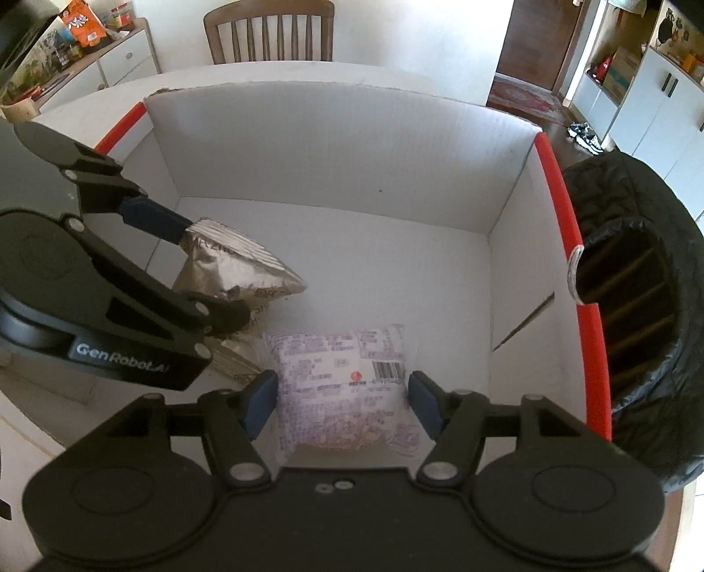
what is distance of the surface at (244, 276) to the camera 167 mm.
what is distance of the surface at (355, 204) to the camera 243 mm.
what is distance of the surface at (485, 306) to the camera 214 mm.
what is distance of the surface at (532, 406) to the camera 78 mm.
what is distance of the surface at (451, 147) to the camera 182 mm.
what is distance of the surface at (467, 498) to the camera 48 mm.
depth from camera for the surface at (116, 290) 84 mm.
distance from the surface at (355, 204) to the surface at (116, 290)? 191 mm.
